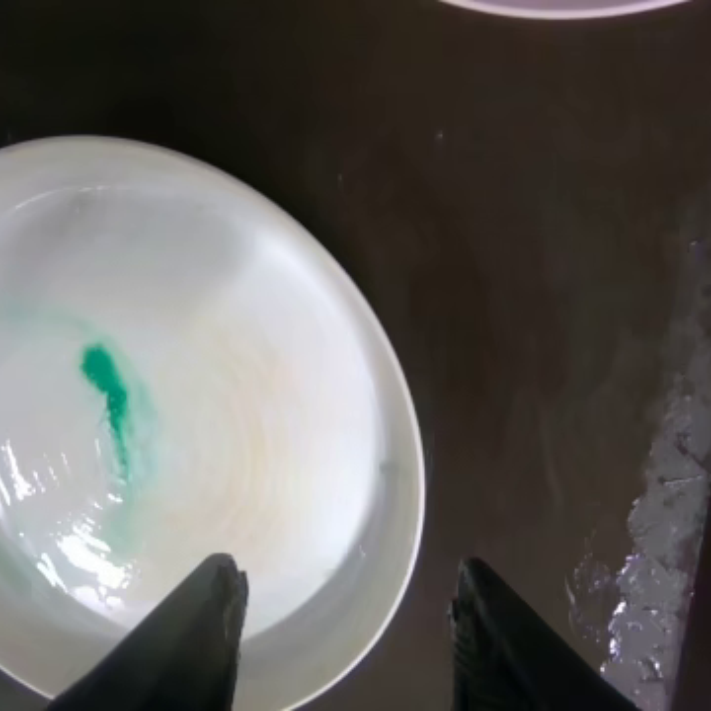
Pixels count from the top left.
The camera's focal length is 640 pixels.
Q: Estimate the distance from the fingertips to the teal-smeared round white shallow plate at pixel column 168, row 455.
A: about 12 cm
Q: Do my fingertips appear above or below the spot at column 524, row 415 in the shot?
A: below
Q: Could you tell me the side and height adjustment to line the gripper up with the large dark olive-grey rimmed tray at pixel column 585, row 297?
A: 7 cm to the right; 1 cm up
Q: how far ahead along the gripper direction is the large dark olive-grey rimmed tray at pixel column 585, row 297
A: about 9 cm
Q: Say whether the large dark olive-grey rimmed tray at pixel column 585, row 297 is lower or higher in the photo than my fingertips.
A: higher
